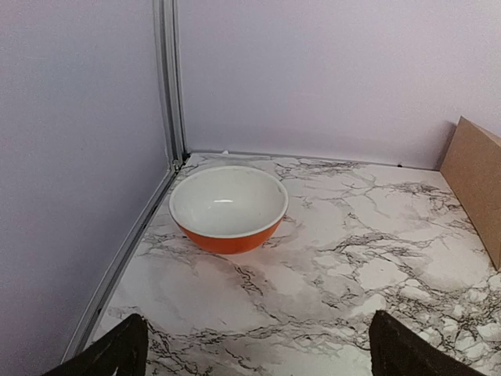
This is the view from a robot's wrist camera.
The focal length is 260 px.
Which way is the orange bowl at column 228, row 207 from the fingertips, left or right, and how far?
(A) right by 3.2 centimetres (B) left by 3.2 centimetres
(B)
Robot, how far forward along the tool axis is the orange bowl at column 228, row 207 from your fingertips?
(A) 9.5 centimetres (B) 92.9 centimetres (C) 43.5 centimetres (D) 20.3 centimetres
(D)
